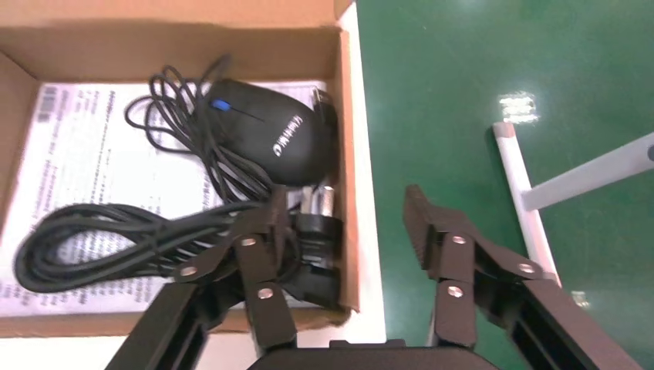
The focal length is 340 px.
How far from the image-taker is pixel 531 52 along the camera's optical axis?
3.508 feet

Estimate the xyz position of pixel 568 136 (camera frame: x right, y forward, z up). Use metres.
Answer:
(0.725, 1.012, 0.158)

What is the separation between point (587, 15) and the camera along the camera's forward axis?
3.659 feet

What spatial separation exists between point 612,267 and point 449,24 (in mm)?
864

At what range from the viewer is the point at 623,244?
949 mm

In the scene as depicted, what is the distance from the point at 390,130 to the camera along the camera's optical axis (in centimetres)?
97.4

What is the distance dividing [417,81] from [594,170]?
0.517 meters

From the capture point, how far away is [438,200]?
93.5 cm

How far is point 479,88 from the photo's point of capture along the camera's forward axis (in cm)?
102.7

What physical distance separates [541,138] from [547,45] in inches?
13.00

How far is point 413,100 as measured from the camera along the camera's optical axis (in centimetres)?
100.1

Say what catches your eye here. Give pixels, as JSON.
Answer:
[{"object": "cable", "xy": [116, 239]}]

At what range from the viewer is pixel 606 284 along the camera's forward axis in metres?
0.918

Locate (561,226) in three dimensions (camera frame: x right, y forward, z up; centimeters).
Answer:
(65.9, 94.8, -10.6)

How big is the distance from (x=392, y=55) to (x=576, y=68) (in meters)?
0.601
